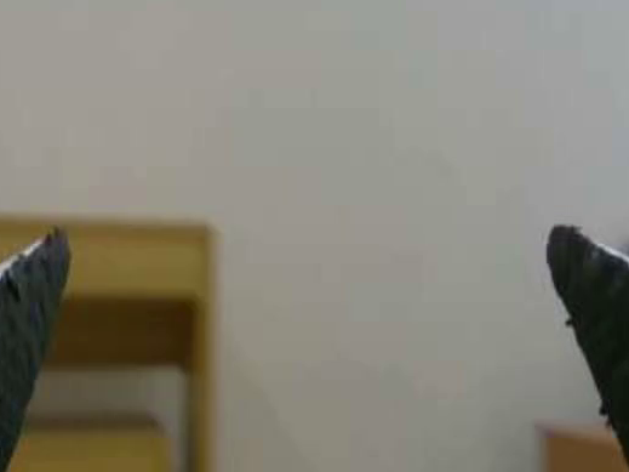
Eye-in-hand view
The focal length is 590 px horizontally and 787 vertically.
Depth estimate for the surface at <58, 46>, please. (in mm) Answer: 1479 mm
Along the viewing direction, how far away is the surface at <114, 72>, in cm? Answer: 151.9 cm
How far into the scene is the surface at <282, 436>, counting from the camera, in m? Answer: 1.575 m
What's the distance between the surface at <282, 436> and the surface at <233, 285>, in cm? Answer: 33.0 cm
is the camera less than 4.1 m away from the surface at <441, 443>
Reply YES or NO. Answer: YES
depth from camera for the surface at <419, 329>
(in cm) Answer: 174.5 cm
